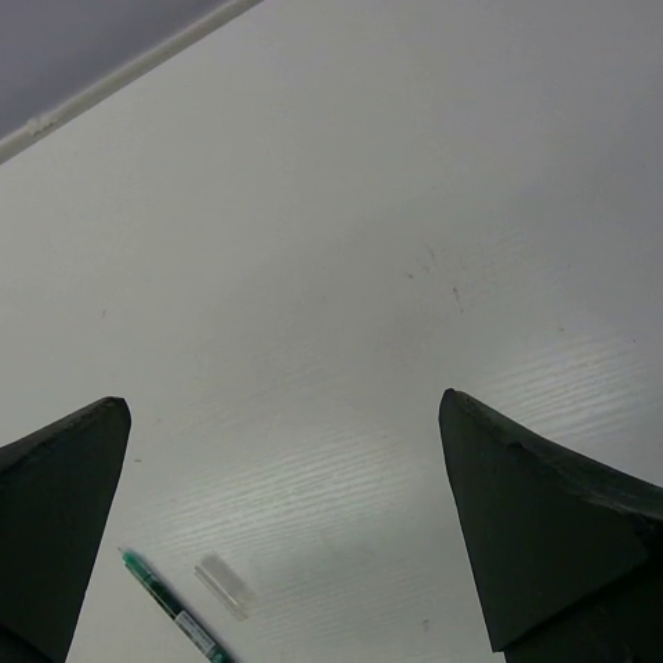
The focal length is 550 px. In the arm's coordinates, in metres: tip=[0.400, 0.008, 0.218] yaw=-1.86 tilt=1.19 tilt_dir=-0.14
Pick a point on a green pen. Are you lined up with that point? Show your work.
Green pen: pixel (138, 567)
Where the gripper would land, going straight down: (415, 454)
Error right in the picture ≈ -0.192 m
Error up in the picture ≈ -0.067 m
Picture right, in the arm's axes = (cos(yaw), sin(yaw)) = (cos(-1.86), sin(-1.86)) = (-0.285, -0.958)
Picture up, in the arm's axes = (-sin(yaw), cos(yaw)) = (0.958, -0.285)
Move = error right × picture right + error up × picture up = -0.192 × (-0.285, -0.958) + (-0.067) × (0.958, -0.285) = (-0.009, 0.203) m
Goal = tip + move = (0.400, 0.008) + (-0.009, 0.203) = (0.391, 0.211) m
Length of the move = √((-0.009)² + 0.203²) = 0.203 m
Lined up (within 0.02 m)? 0.203 ≥ 0.02, so no
